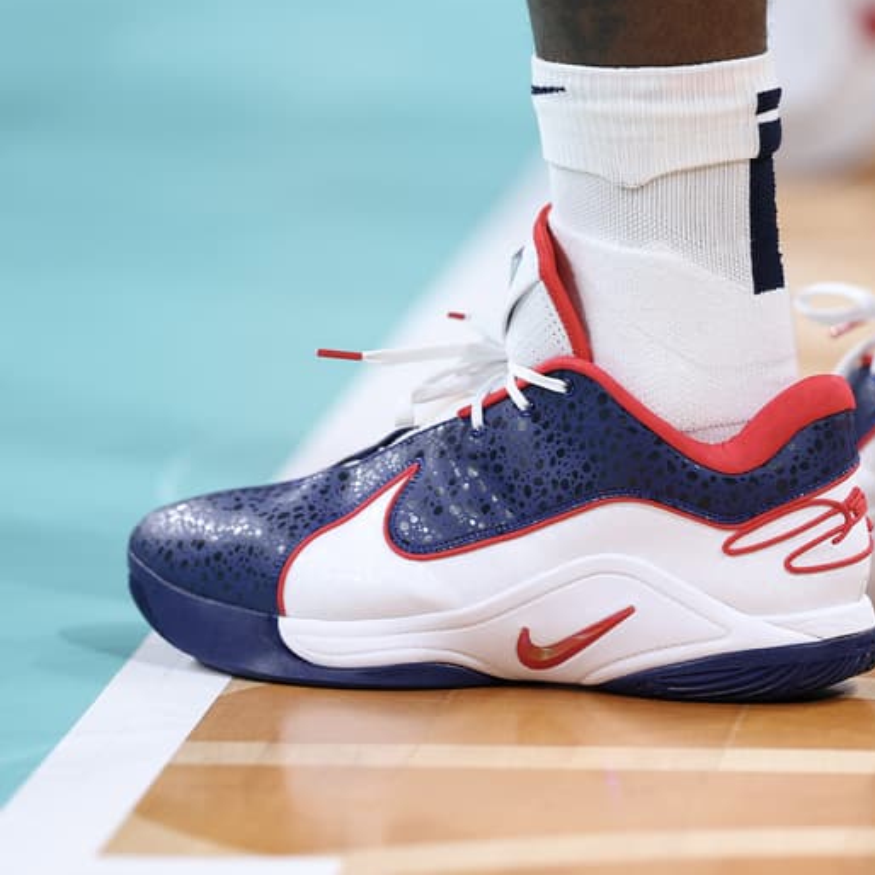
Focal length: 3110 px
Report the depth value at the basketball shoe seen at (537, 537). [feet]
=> It's roughly 4.4 ft from the lens.
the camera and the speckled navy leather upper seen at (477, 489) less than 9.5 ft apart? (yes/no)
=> Yes
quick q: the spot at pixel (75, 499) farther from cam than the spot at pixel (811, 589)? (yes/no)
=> Yes
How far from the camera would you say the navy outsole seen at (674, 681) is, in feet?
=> The camera is 4.4 ft from the navy outsole seen at (674, 681).
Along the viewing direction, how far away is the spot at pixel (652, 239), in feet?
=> Looks like 4.4 ft.
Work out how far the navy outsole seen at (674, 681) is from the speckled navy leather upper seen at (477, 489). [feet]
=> It comes to 0.4 ft.
